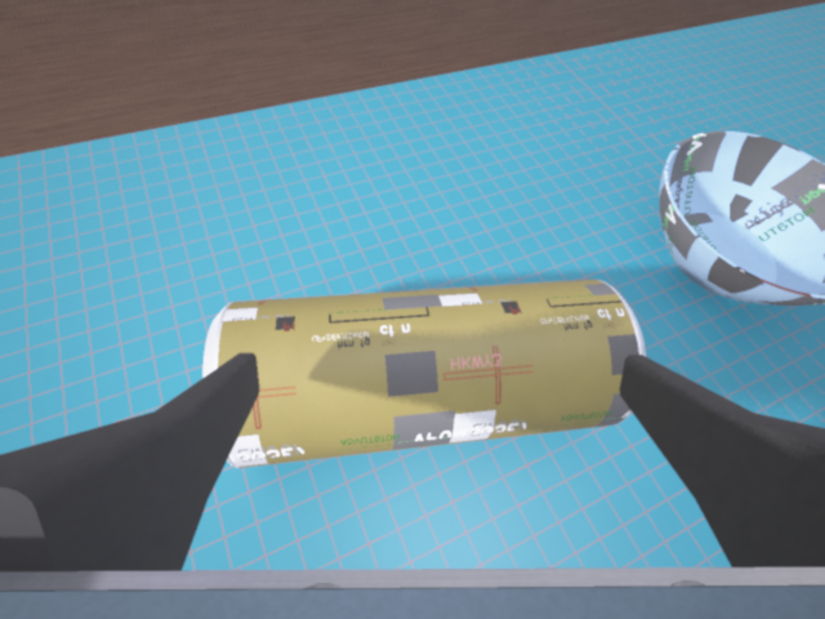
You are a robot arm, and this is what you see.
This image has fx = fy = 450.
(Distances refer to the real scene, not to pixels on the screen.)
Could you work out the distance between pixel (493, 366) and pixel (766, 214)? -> 20.3 centimeters
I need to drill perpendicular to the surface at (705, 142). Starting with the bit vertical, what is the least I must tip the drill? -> 73 deg
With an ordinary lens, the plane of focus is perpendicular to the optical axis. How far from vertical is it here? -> 59 deg
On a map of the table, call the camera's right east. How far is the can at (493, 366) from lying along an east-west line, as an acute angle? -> 8 deg
